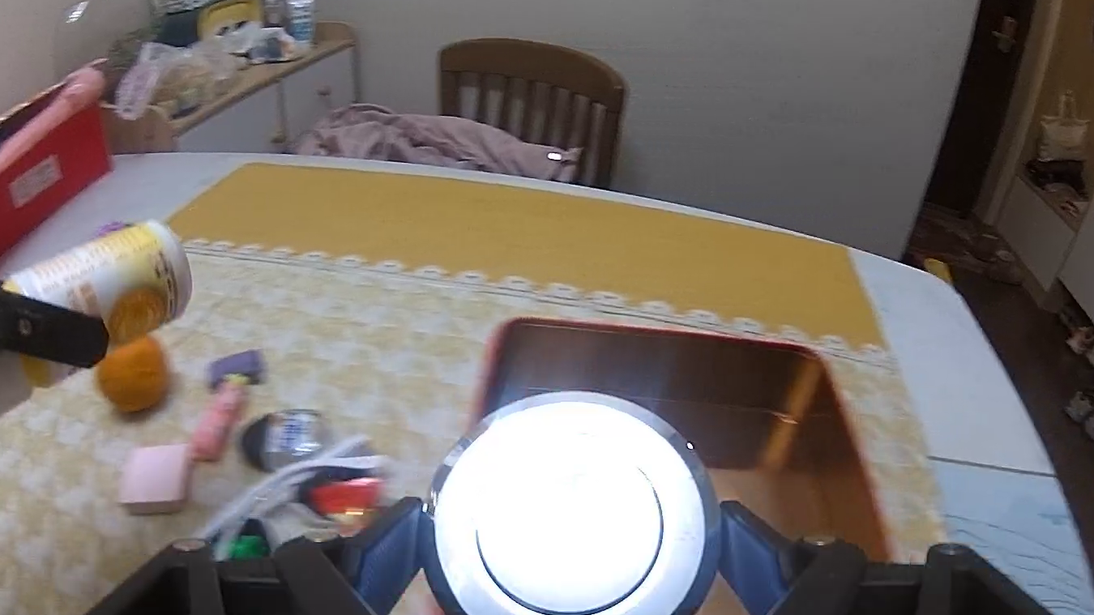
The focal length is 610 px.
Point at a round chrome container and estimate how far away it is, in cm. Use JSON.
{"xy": [575, 512], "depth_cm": 12.8}
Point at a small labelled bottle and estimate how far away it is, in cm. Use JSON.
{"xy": [130, 279], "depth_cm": 17.6}
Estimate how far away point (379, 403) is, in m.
0.350
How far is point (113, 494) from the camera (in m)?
0.271
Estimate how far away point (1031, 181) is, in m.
2.139
